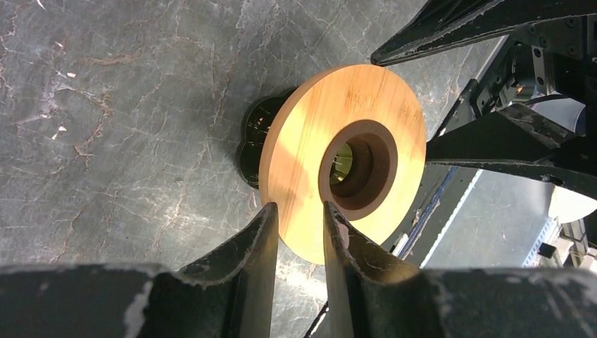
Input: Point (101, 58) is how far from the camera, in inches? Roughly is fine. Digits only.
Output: 7
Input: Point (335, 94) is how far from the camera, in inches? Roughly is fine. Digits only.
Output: 6
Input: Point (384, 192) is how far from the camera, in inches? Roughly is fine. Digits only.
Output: 8
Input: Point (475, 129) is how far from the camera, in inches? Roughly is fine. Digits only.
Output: 8
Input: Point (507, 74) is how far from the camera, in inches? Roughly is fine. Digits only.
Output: 16
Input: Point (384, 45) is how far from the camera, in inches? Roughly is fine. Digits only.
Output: 7
